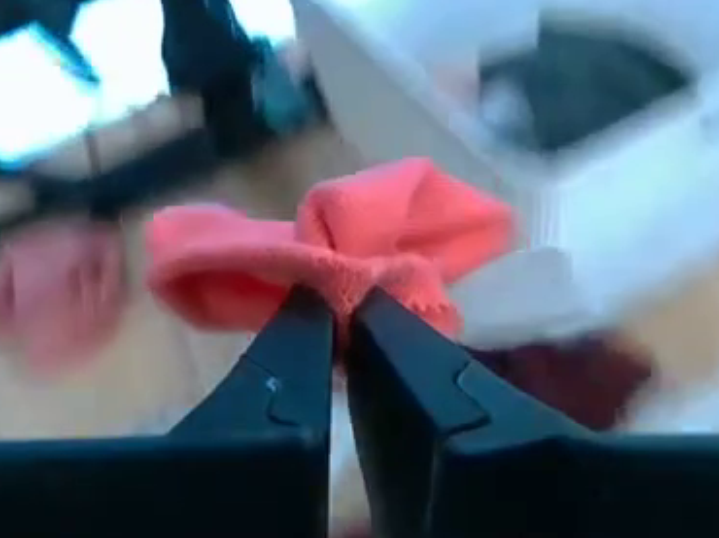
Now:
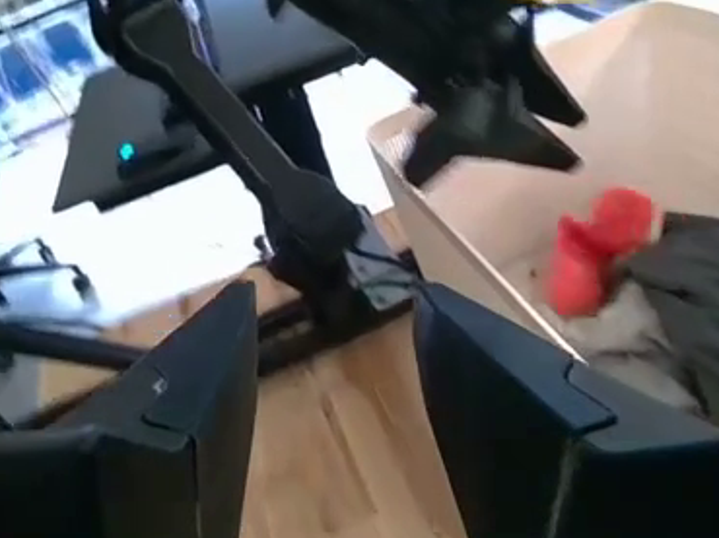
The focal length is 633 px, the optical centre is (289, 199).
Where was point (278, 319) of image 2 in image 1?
[184, 139]
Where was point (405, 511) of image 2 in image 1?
hidden
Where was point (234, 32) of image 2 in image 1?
out of view
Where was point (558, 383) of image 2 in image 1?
on the gripper
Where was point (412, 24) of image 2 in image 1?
out of view
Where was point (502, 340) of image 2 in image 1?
on the gripper
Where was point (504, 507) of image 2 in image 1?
on the gripper
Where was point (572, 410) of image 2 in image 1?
on the gripper
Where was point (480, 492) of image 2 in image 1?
on the gripper
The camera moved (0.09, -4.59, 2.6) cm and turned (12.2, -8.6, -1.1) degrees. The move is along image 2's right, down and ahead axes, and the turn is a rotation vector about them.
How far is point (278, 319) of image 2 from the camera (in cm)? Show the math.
Same point in image 1: (184, 139)
Lens distortion: small
Corrected for the turn = (184, 139) rotated by (-12.2, 8.6, 1.1) degrees = (280, 273)
Parallax in y = 273 − 319 = -46 px
Pixels from centre = 273 − 199 = 74 px
Depth = (focal length × move down − pixels from centre × move ahead) ÷ parallax = (633 × (-4.59) − 74 × 2.6) ÷ (-46) = (-2905.47 − 192.4) ÷ (-46) = -3097.87 ÷ (-46) = 67.3 cm
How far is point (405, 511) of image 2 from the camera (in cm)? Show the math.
Same point in image 1: hidden, so can't triangulate
Depth by eye ≈ 48.4 cm
